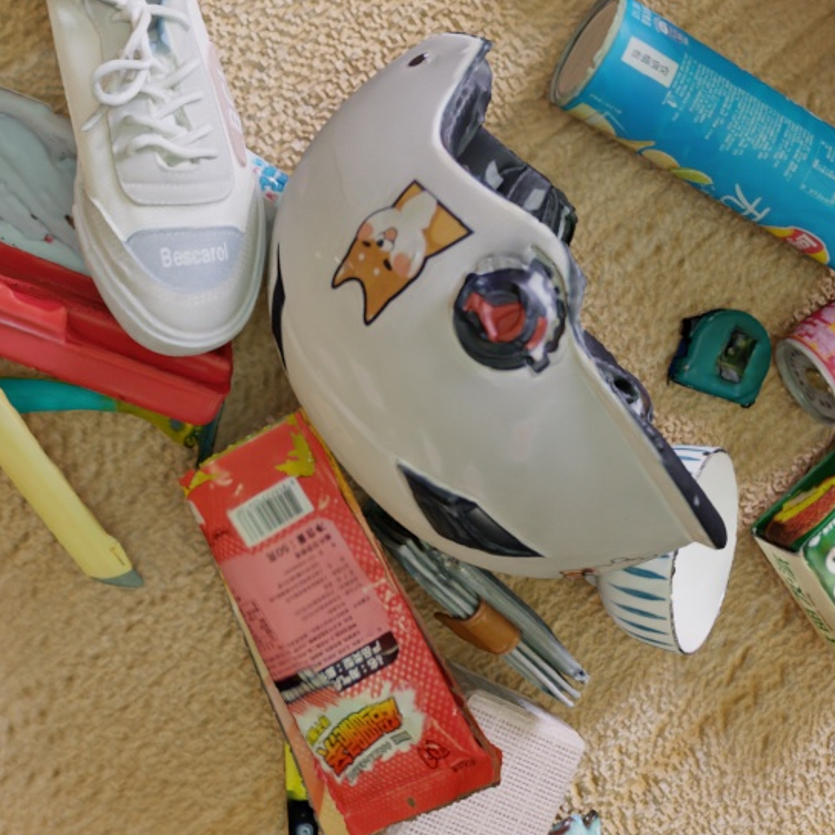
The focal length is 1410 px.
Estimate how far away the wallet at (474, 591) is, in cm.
74.7
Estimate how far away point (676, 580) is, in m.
0.754
